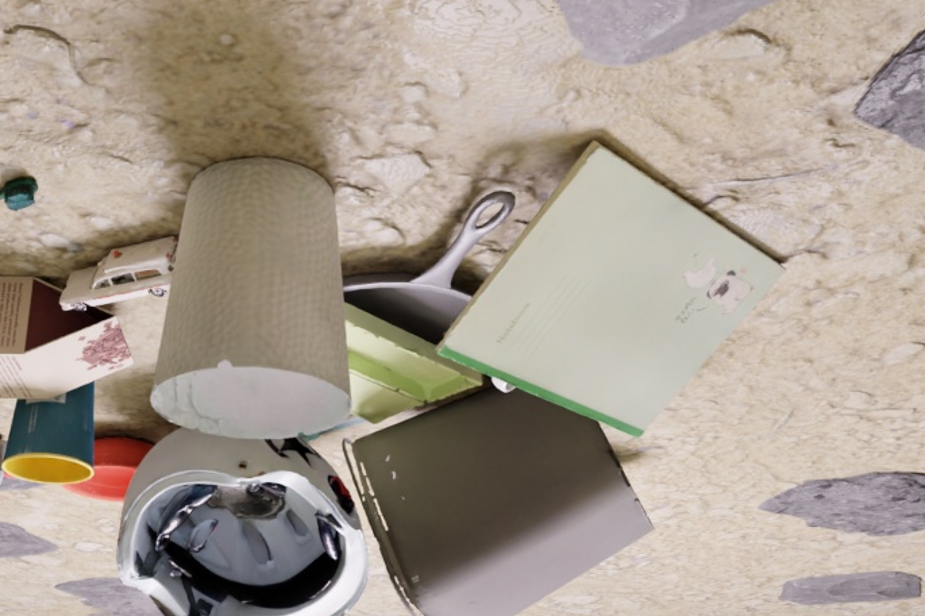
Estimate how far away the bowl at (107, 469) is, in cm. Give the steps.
Endpoints: (125, 436), (91, 498)
Real span ~ 7.8 cm
Apparent span = sqrt((125 - 91)**2 + (498 - 436)**2) = 71 px
Focal length ~ 1240 px
Distance from the camera = focal length * real span / apparent span = 1240 * 7.8 / 71 = 136.2 cm
